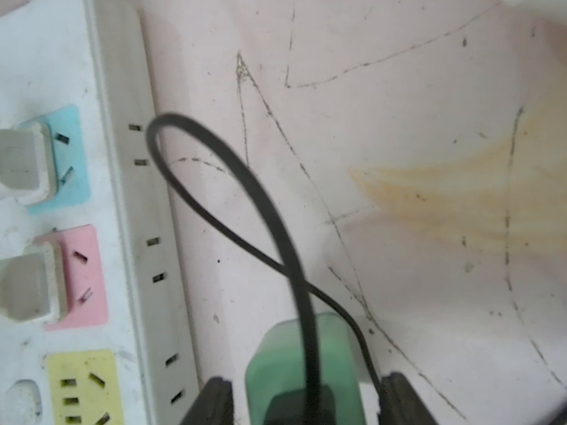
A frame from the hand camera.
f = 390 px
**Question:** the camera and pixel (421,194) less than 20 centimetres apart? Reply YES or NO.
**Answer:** YES

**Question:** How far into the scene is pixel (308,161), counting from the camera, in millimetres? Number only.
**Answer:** 142

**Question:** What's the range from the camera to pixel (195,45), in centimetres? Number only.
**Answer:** 15.5

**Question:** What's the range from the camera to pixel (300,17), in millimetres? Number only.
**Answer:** 139

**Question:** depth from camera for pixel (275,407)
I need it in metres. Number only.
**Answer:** 0.081

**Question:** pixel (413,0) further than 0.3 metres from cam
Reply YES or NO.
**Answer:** NO

